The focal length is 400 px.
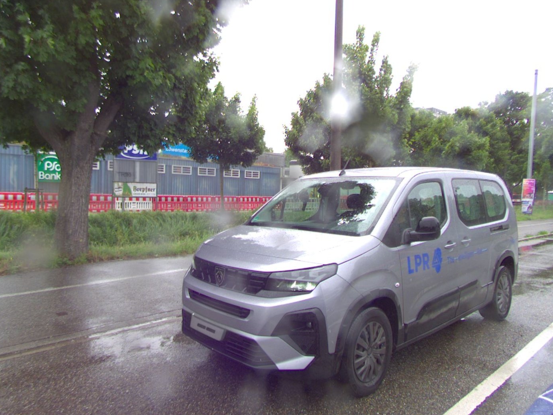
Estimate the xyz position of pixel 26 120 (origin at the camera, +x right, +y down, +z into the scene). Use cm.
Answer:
(-436, -146, 646)

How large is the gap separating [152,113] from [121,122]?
1.89 meters

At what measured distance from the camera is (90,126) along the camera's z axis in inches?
287

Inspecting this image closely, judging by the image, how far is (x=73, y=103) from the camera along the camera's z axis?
6.63m

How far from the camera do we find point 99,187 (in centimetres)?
3062

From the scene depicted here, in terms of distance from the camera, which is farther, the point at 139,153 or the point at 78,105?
the point at 139,153

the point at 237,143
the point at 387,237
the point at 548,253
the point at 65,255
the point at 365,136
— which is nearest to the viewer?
the point at 387,237

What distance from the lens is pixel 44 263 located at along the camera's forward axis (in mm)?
6868

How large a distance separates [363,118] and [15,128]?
11371 mm

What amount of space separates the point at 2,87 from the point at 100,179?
88.4 feet

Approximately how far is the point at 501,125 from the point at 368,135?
39811mm

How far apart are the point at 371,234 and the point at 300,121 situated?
75.4 feet

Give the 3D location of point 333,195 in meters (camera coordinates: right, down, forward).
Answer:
(0.73, -0.15, 5.30)

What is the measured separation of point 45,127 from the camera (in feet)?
22.5

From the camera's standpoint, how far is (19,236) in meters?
11.8

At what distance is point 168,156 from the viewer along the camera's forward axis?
1404 inches

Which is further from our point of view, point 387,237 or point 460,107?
point 460,107

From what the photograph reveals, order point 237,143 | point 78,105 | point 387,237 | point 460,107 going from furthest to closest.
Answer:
1. point 460,107
2. point 237,143
3. point 78,105
4. point 387,237

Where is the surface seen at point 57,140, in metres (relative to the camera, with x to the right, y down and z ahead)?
(-4.28, -1.27, 7.32)

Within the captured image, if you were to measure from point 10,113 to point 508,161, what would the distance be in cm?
5063

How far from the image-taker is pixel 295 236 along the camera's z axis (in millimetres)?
3396

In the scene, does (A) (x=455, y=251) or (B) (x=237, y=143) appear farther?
(B) (x=237, y=143)

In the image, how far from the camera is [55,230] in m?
7.43
